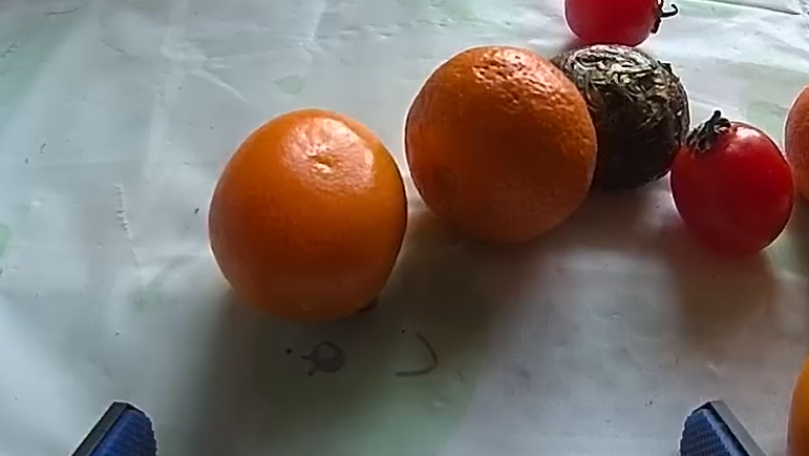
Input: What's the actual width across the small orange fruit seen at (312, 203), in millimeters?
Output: 34
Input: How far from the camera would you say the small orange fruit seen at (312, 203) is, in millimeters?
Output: 106
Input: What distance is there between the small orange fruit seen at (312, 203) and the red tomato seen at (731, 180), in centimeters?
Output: 8.5
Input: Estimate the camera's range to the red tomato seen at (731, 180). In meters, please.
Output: 0.123
